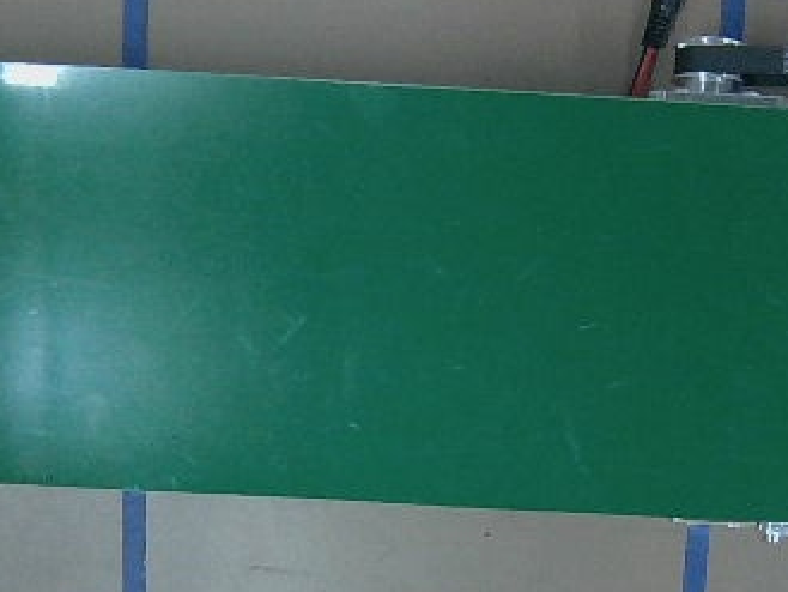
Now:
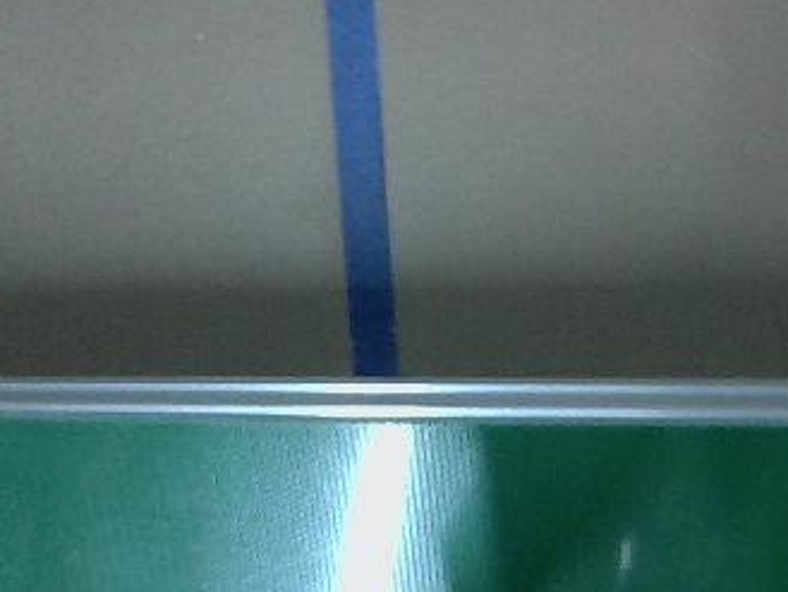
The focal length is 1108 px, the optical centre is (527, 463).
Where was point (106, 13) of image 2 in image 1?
out of view
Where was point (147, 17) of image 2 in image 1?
out of view
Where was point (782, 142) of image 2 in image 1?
[340, 25]
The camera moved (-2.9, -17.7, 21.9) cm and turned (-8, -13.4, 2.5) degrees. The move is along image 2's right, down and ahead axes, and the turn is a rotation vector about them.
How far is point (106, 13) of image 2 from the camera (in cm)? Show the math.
Same point in image 1: out of view, so can't triangulate
Estimated depth ≈ 22.1 cm
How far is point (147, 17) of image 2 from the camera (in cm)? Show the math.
Same point in image 1: out of view, so can't triangulate
Estimated depth ≈ 22.0 cm
